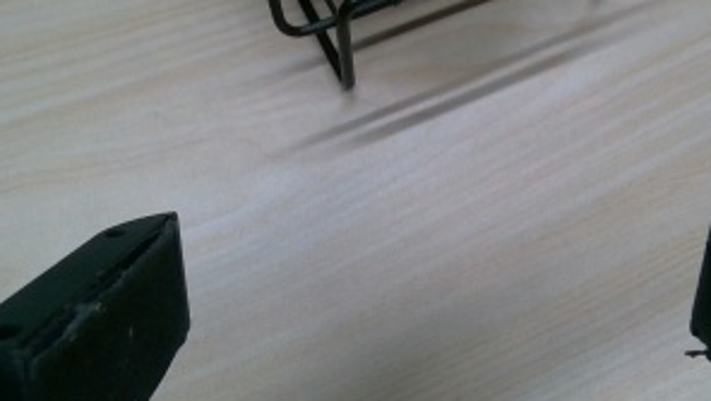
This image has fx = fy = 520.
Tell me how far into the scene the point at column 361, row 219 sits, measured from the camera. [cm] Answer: 16.9
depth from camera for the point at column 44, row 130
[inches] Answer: 7.3
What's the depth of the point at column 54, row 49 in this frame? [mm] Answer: 199
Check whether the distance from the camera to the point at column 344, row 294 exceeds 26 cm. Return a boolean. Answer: false
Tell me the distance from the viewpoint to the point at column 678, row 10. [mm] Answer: 194
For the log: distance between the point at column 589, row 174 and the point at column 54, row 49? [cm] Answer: 19.7
